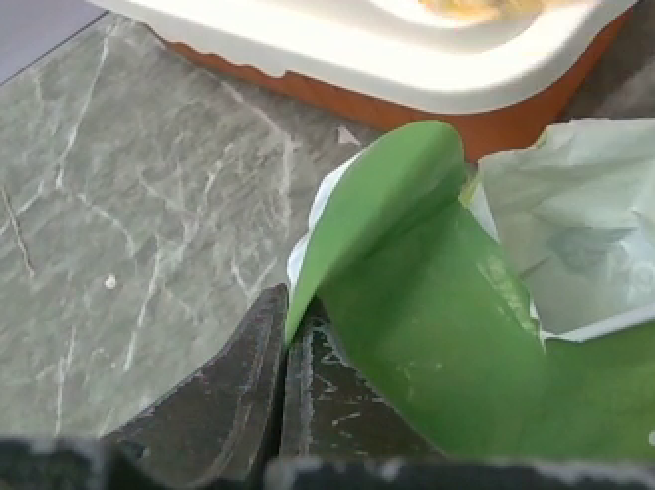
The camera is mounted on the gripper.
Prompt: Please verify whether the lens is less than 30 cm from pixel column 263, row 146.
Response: No

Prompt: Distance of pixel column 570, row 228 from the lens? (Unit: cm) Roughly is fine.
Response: 22

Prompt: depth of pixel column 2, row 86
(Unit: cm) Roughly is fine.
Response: 67

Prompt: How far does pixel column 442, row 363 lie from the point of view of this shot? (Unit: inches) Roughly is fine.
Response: 6

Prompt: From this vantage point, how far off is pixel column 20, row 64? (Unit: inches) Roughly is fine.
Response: 27

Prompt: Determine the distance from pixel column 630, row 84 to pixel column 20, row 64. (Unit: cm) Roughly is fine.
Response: 51

